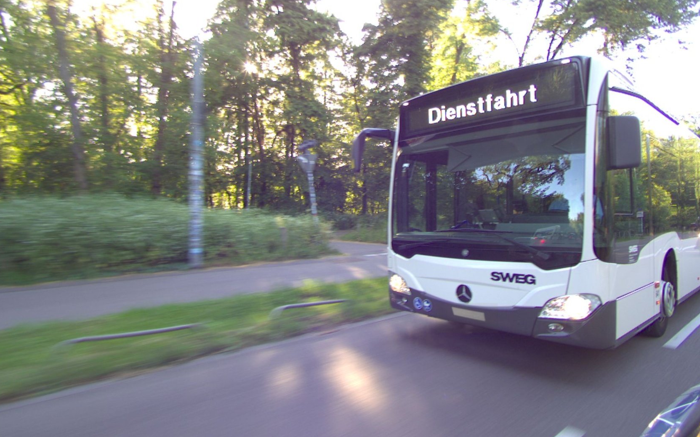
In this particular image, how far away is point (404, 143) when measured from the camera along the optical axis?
5612mm

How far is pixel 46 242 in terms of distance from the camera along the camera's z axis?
24.7ft

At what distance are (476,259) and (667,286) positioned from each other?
2788mm

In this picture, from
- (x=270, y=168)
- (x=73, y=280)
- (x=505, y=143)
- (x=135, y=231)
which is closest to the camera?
(x=505, y=143)

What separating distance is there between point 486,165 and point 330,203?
74.3ft

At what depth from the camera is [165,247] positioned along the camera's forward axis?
28.8ft

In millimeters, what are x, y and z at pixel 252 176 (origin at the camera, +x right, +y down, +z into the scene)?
(-6325, -2585, 26713)

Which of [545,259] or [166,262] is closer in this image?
[545,259]

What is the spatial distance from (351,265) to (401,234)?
5285mm

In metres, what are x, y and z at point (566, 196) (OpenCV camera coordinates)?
(2.48, -0.25, 4.90)

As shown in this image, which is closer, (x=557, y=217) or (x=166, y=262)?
(x=557, y=217)

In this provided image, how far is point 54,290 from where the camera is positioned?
6.64 meters

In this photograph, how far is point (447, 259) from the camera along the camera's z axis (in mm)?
4852

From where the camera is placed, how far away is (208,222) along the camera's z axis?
1023cm

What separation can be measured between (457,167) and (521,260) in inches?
55.4

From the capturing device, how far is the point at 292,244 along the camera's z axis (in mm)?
11388

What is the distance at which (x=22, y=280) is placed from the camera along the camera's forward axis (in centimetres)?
701

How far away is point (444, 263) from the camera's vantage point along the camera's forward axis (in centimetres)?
488

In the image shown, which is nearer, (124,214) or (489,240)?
(489,240)

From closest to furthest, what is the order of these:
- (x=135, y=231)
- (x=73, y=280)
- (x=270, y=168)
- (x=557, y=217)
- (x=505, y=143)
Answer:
(x=557, y=217) → (x=505, y=143) → (x=73, y=280) → (x=135, y=231) → (x=270, y=168)

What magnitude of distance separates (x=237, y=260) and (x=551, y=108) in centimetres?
760

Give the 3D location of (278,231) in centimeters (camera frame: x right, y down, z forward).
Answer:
(-192, 33, 1116)

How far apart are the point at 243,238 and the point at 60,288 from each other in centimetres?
416
